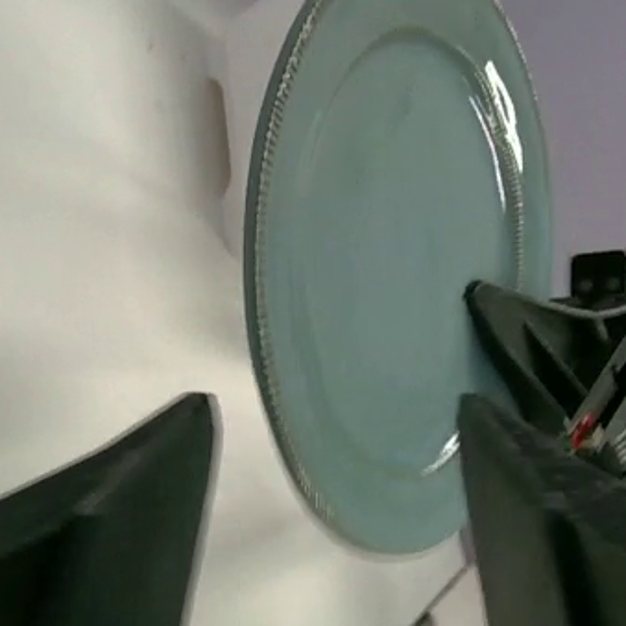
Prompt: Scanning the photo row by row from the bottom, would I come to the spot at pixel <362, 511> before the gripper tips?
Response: yes

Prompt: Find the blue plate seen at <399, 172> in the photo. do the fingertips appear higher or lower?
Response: lower

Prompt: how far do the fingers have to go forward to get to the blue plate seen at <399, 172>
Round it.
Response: 5in

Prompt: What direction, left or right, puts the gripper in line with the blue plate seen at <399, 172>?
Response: right

